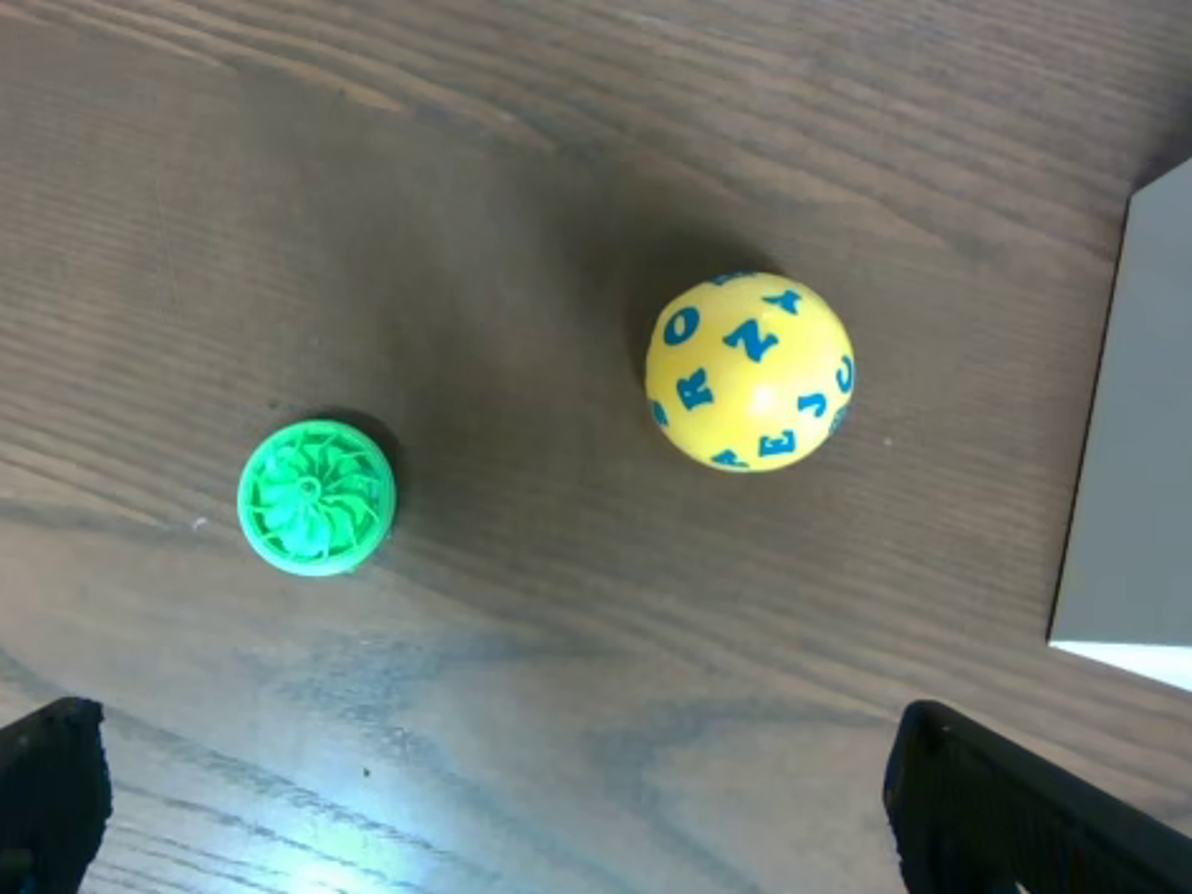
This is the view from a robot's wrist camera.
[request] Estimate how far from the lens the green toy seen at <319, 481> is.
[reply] 26.9 cm
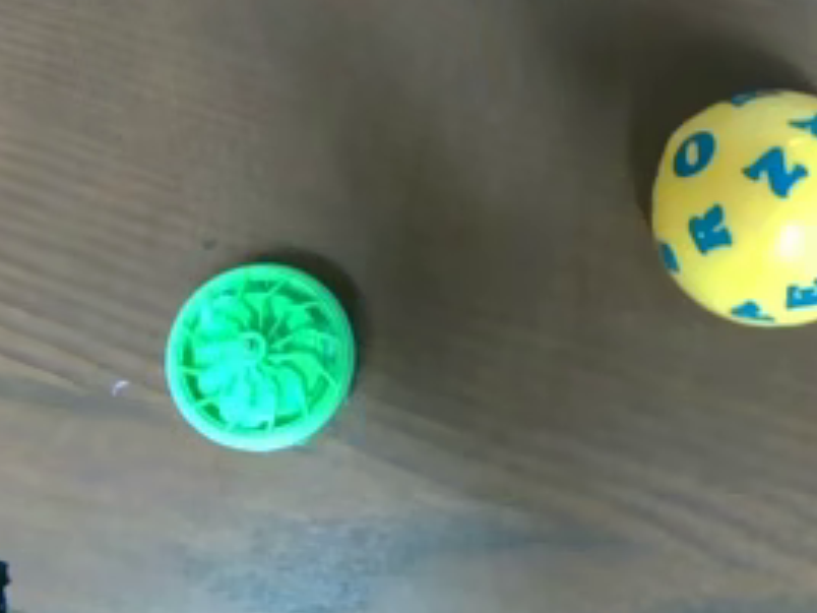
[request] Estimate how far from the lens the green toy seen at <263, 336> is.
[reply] 27.2 cm
